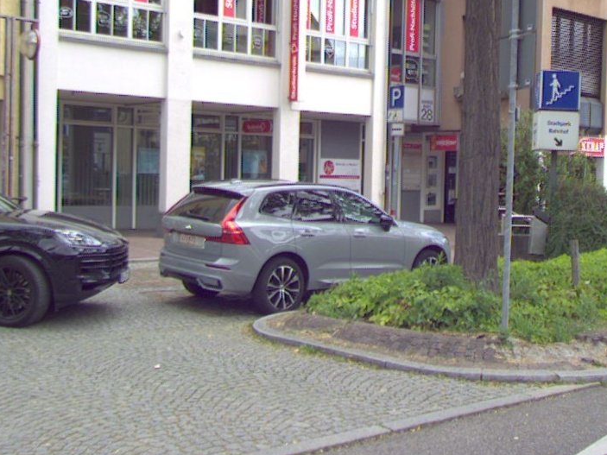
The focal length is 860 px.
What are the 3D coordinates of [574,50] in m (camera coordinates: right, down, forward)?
(7.97, -4.99, 24.63)

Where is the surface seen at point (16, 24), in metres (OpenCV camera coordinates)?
(-5.63, -3.85, 17.06)

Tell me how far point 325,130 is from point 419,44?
153 inches

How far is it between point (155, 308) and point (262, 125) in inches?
472

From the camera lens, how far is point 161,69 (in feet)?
62.8

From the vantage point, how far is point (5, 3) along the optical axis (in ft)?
55.5

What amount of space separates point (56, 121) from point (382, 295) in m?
13.5

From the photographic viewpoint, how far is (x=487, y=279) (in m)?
8.43

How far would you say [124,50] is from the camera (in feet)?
60.9

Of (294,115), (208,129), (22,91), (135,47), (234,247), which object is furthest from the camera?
(208,129)

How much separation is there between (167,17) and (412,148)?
35.6ft

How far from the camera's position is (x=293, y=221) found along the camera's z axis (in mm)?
11132

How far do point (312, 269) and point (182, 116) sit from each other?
29.9ft

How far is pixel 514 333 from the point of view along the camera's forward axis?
7.79m

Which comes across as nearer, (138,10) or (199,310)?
(199,310)

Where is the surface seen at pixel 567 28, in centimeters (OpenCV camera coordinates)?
(842, -606, 2670)

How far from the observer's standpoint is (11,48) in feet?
48.8

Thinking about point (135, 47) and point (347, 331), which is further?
point (135, 47)

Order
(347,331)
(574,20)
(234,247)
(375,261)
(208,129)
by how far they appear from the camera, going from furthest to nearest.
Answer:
(574,20) > (208,129) > (375,261) > (234,247) > (347,331)

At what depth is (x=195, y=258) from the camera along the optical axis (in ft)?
35.6

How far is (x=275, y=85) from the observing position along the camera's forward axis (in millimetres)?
21081

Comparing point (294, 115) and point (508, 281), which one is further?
point (294, 115)

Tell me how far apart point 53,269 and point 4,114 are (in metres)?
6.27
